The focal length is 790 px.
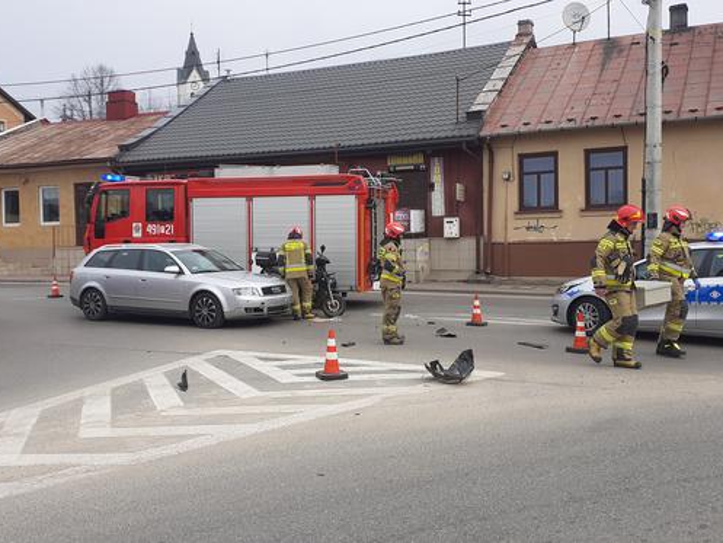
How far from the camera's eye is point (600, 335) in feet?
29.3

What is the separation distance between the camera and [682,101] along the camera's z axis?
20.5 metres

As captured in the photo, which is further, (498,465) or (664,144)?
(664,144)

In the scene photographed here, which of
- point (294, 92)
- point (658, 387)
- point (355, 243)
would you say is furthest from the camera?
point (294, 92)

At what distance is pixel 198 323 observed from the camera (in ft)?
42.1

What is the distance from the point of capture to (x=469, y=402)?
7.33 meters

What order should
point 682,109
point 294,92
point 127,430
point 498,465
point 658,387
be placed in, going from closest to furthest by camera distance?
point 498,465 < point 127,430 < point 658,387 < point 682,109 < point 294,92

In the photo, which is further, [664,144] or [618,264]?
[664,144]

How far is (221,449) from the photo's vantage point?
5.97 metres

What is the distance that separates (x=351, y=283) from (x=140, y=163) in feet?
47.8

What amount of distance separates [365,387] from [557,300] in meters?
4.70

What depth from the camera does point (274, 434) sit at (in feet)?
20.8

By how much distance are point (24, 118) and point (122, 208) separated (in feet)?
121

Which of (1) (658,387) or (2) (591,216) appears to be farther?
(2) (591,216)

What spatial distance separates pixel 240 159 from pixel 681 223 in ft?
58.5

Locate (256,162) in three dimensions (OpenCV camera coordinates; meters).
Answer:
(-3.35, -3.49, 25.28)

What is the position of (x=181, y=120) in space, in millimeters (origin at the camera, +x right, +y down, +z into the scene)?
(-6601, -5533, 28880)

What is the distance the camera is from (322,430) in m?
6.44

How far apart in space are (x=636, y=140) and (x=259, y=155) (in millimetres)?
11175

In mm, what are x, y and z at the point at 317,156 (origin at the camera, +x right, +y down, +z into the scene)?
(-1351, -3551, 24429)

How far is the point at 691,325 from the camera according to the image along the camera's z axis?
10.3 meters

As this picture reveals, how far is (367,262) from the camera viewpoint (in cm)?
1504

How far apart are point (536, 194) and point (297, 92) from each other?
10341mm
